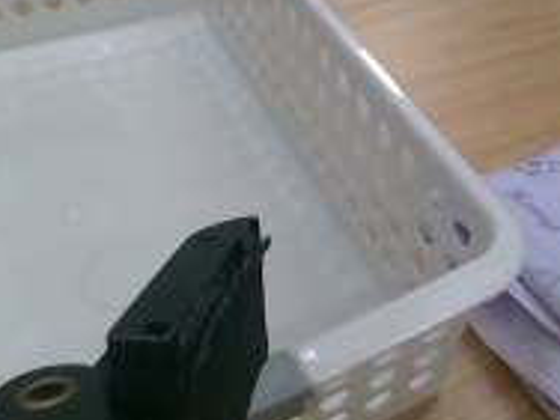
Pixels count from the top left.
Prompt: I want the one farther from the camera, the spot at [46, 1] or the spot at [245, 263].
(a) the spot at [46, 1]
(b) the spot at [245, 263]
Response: (a)

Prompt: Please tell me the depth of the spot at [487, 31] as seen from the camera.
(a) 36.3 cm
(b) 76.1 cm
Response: (a)

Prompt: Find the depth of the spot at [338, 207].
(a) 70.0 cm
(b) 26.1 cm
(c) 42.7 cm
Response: (b)

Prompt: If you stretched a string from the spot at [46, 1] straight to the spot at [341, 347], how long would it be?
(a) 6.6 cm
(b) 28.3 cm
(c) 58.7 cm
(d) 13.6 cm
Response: (b)

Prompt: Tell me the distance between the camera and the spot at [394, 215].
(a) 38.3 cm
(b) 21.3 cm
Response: (b)

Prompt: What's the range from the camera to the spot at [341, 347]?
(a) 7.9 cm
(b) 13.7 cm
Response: (b)

